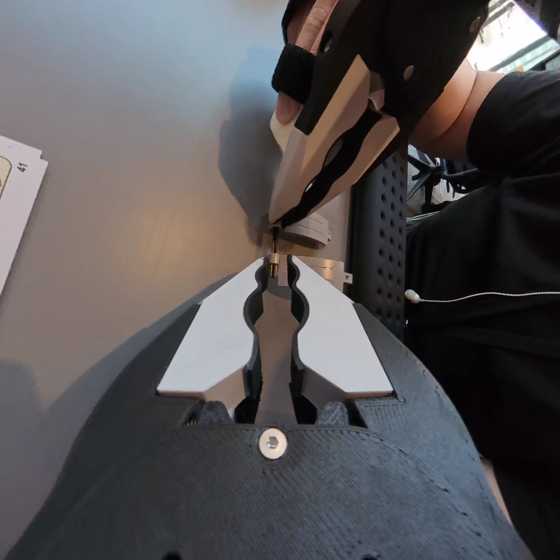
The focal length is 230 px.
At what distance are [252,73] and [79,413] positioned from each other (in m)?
0.260

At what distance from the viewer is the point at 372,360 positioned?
72 millimetres

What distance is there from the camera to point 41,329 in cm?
10.9

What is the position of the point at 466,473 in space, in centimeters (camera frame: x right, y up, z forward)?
(3.9, -4.0, 4.9)

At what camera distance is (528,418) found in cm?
21.1

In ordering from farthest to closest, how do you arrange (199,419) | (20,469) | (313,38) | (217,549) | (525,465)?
(525,465) > (313,38) > (20,469) > (199,419) > (217,549)

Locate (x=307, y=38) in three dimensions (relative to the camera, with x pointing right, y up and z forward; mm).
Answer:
(15, 130, 126)

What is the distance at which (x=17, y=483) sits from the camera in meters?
0.101

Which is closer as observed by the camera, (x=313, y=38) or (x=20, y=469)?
(x=20, y=469)

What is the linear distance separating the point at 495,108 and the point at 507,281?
0.213m

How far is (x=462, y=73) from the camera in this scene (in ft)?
0.932

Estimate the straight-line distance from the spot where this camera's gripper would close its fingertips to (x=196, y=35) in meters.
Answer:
0.170

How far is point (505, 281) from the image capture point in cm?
24.1

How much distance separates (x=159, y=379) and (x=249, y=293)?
46 mm

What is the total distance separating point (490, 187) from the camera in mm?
297

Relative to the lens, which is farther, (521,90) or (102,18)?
(521,90)

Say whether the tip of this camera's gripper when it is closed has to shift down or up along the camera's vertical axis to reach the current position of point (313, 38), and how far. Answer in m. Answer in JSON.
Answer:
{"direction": "up", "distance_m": 0.115}

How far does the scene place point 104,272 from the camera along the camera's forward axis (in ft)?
0.409

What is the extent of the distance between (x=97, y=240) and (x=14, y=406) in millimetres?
81

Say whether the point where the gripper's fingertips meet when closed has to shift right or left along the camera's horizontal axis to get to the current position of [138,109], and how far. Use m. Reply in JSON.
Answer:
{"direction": "left", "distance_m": 0.084}

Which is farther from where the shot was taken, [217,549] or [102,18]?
[102,18]

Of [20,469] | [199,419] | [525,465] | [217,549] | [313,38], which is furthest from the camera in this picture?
[525,465]

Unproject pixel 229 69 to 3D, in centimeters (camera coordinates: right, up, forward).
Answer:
(-3.9, 16.2, 18.1)

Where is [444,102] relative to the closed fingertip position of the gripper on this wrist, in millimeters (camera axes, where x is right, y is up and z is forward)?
(205, 205, 138)

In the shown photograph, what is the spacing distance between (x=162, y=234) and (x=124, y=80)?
0.091 m

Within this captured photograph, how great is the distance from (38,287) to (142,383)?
88 mm

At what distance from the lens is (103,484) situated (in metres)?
0.045
